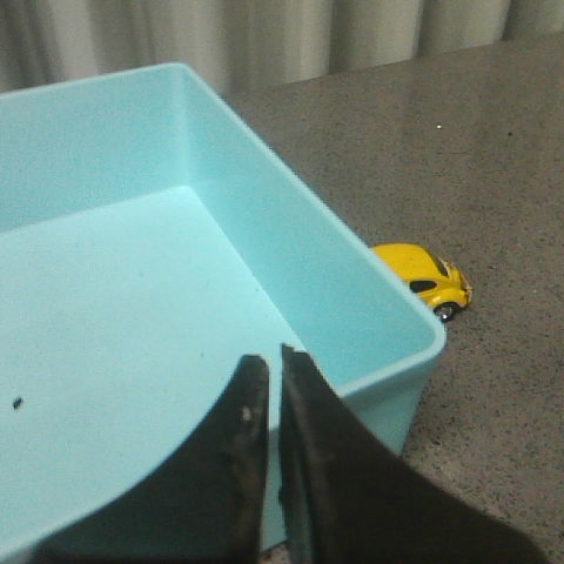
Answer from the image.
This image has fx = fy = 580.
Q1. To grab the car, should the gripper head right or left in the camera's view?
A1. Right

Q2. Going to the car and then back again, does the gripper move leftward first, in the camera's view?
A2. No

